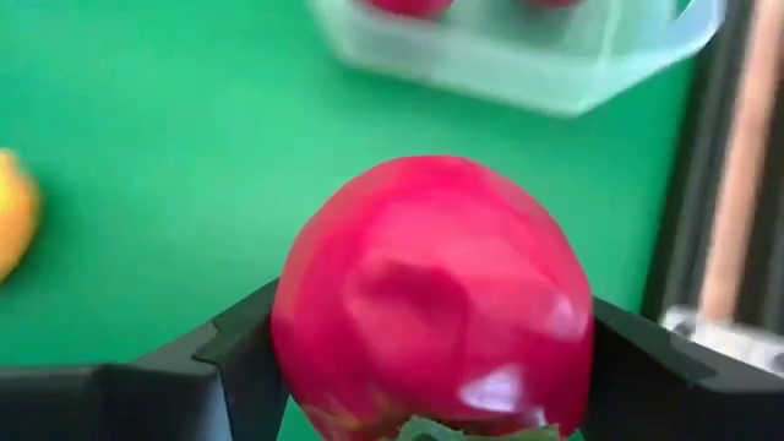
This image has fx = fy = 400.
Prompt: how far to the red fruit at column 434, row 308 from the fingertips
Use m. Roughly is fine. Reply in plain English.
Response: The gap between the jaw tips and the red fruit at column 434, row 308 is about 0.05 m.

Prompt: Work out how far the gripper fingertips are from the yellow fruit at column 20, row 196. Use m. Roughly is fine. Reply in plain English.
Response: The distance from the fingertips to the yellow fruit at column 20, row 196 is 0.25 m.

